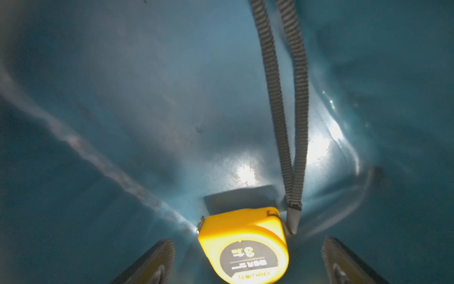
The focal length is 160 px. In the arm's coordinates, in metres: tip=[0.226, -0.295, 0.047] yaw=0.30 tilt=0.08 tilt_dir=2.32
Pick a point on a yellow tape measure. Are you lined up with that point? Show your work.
Yellow tape measure: pixel (243, 248)
Going straight down, the gripper lands at: (237, 230)
Offset right in the image ~ 0.004 m
Offset up in the image ~ -0.012 m
Image right, in the arm's axes = (cos(yaw), sin(yaw)) = (cos(0.30), sin(0.30)) = (0.955, 0.296)
Image up, in the arm's axes = (-sin(yaw), cos(yaw)) = (-0.296, 0.955)
Move = offset right * image right + offset up * image up = 0.004 * (0.955, 0.296) + (-0.012) * (-0.296, 0.955) = (0.007, -0.010) m
Target = tip + move = (0.226, -0.295) + (0.007, -0.010) = (0.233, -0.305) m
Distance to move = sqrt(0.007**2 + (-0.010)**2) = 0.012 m
Lined up (within 0.02 m)? 0.012 < 0.02, so yes
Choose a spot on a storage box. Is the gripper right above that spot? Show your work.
Storage box: pixel (147, 110)
Going straight down, the gripper lands at: (237, 230)
Offset right in the image ~ -0.057 m
Offset up in the image ~ 0.066 m
Image right, in the arm's axes = (cos(yaw), sin(yaw)) = (cos(0.30), sin(0.30)) = (0.955, 0.296)
Image up, in the arm's axes = (-sin(yaw), cos(yaw)) = (-0.296, 0.955)
Move = offset right * image right + offset up * image up = -0.057 * (0.955, 0.296) + 0.066 * (-0.296, 0.955) = (-0.074, 0.046) m
Target = tip + move = (0.226, -0.295) + (-0.074, 0.046) = (0.152, -0.249) m
Distance to move = sqrt((-0.074)**2 + 0.046**2) = 0.087 m
Lined up (within 0.02 m)? 0.087 >= 0.02, so no
